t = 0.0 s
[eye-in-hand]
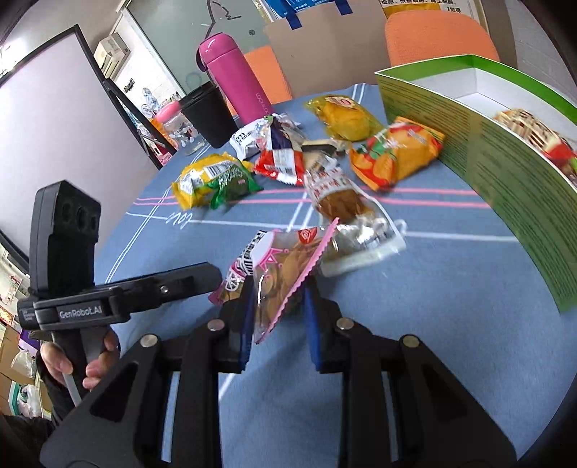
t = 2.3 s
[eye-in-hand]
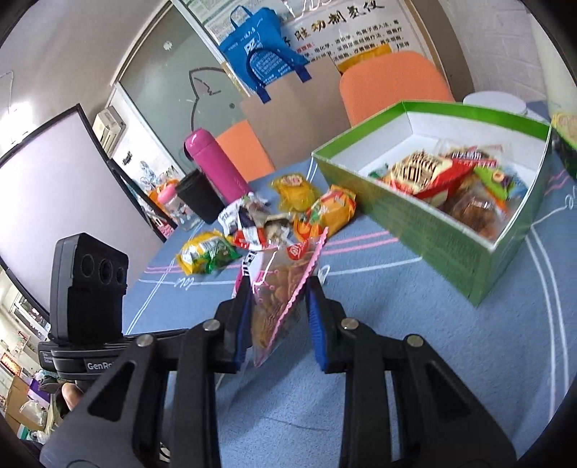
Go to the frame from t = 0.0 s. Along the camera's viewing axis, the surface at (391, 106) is 7.6 inches out.
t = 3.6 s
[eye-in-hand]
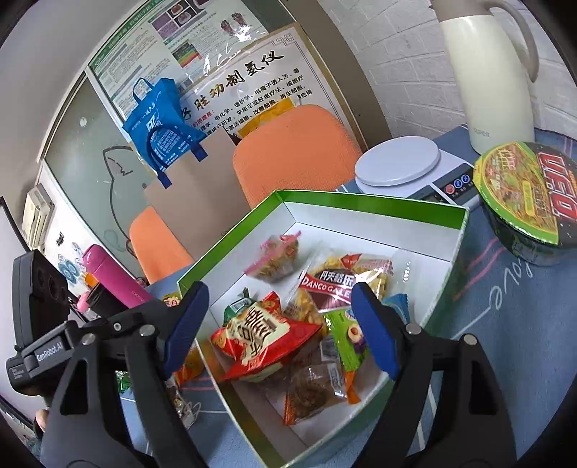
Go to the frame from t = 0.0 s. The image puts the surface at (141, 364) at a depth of 2.1 inches.
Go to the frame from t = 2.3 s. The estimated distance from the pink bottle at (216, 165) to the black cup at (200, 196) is 3.2 inches.
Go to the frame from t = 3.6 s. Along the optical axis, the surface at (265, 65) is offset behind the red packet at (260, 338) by 22.0 inches.
